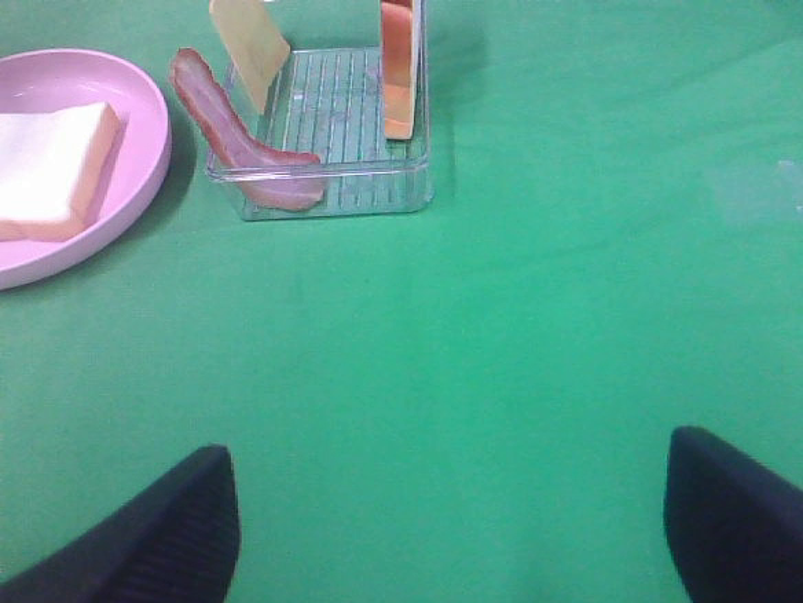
How much lateral travel brings the tool tip in line with the bacon strip seen at column 206, row 102? 12.6 cm left
The gripper needs to line up with the yellow cheese slice seen at column 252, row 37; what side-to-side move does that take? 11.9 cm left
What distance along the pointing axis separates the jaws from the bacon strip seen at column 206, row 102? around 31.0 cm
